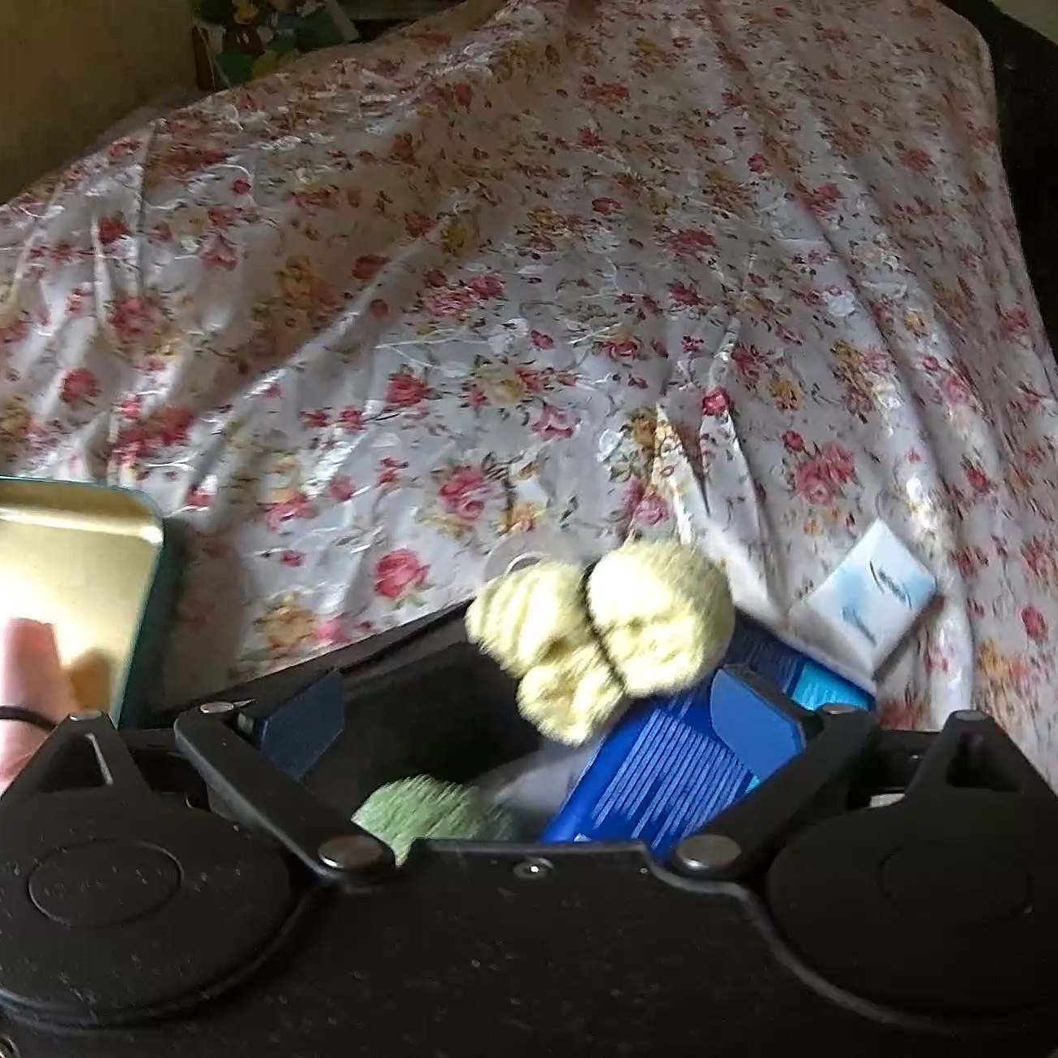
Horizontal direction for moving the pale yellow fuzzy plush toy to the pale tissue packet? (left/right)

right

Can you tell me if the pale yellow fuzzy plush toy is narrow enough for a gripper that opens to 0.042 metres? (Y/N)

N

